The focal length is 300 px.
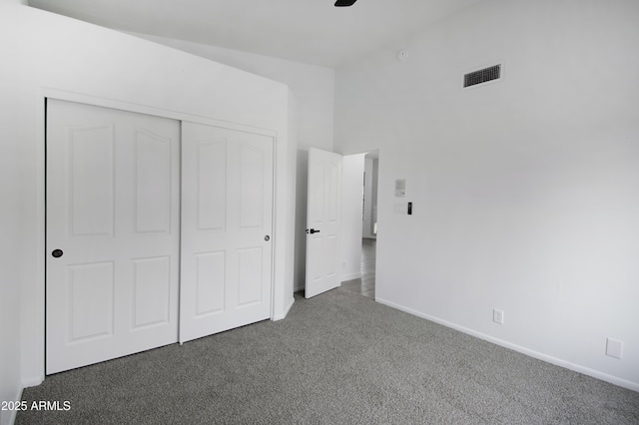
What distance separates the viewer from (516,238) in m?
2.79

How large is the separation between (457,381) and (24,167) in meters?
3.48

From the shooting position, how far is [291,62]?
4250 millimetres

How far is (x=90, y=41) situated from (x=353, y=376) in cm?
323

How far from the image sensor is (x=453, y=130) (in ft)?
10.6

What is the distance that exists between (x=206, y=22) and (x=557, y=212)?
152 inches

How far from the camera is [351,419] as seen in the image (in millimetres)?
1860

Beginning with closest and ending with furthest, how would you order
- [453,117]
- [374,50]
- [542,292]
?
[542,292] < [453,117] < [374,50]

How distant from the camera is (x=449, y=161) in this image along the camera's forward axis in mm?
3285

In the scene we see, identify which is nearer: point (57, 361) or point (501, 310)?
point (57, 361)

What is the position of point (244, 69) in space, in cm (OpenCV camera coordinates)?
(-98, -187, 394)

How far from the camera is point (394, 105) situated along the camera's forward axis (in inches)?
151

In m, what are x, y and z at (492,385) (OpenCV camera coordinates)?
(1.29, 1.29, 2.25)

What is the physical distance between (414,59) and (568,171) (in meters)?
2.05

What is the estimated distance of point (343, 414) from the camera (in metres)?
1.90

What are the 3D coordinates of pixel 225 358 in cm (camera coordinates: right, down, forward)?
(-80, 123, 254)

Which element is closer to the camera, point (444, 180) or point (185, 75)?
point (185, 75)

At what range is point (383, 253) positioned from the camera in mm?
3965

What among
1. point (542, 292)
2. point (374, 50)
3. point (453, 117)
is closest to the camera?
point (542, 292)

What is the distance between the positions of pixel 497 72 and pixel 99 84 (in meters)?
3.46

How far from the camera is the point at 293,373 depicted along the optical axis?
92.3 inches

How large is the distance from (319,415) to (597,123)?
2969 mm

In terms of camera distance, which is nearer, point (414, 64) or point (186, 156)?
point (186, 156)
